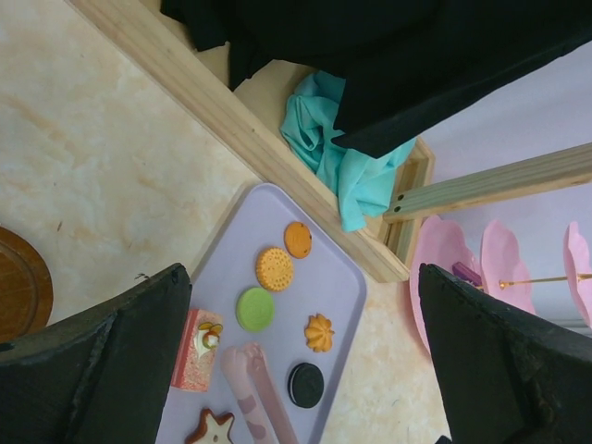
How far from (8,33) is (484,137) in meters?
0.591

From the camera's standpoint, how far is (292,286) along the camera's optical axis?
46.0cm

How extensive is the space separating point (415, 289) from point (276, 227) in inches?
10.81

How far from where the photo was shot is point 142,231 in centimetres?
35.8

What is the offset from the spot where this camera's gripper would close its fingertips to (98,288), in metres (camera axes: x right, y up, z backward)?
(-0.163, -0.034, -0.175)

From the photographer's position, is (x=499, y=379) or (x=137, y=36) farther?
(x=137, y=36)

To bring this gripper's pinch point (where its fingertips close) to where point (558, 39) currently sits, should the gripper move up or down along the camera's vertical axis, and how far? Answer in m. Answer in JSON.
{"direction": "up", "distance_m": 0.139}

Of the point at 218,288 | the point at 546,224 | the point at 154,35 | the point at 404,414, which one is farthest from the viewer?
the point at 546,224

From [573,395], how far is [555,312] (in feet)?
3.337

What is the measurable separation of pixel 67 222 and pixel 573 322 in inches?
40.05

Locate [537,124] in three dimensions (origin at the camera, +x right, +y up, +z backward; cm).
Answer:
(34.2, 13.8, -55.4)

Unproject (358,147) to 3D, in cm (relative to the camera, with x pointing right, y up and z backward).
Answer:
(6.0, 7.2, -38.4)

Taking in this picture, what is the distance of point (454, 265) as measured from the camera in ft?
2.351

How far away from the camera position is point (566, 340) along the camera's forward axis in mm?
79

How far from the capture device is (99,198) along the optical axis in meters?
0.338

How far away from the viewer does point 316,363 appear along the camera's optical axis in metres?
0.464

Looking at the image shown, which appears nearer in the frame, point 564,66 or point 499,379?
point 499,379

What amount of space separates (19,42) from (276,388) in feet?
1.266

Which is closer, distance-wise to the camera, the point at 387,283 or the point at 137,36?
the point at 137,36

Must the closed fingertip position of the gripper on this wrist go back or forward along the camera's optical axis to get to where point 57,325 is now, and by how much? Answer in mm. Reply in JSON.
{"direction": "back", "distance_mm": 60}

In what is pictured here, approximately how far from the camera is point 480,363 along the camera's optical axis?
9.8cm

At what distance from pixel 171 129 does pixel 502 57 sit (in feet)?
0.967

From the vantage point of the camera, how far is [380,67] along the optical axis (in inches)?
14.09

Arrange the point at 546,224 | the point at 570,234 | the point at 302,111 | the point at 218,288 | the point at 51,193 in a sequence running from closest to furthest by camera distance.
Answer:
the point at 51,193 → the point at 218,288 → the point at 302,111 → the point at 570,234 → the point at 546,224

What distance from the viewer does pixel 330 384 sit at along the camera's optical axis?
469mm

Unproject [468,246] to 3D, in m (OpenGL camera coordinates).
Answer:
(0.341, -0.048, -0.780)

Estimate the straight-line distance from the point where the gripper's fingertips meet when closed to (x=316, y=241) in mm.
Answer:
352
